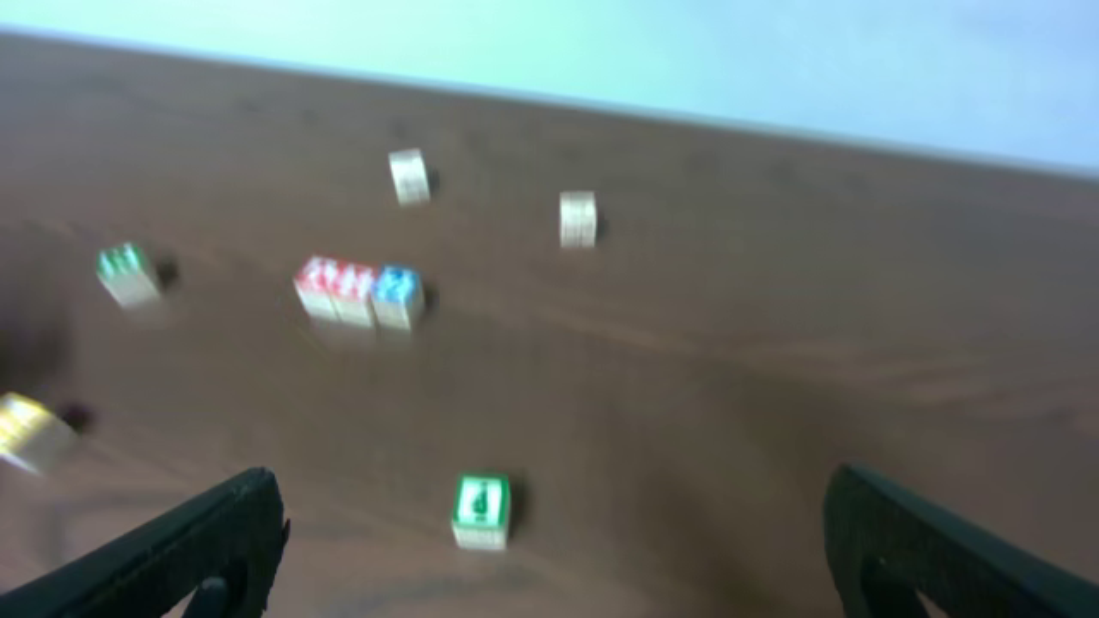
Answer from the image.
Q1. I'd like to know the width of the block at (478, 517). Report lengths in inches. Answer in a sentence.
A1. The block at (478, 517) has a width of 1.2 in.

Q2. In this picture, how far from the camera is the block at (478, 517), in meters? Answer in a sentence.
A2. The block at (478, 517) is at a depth of 0.309 m.

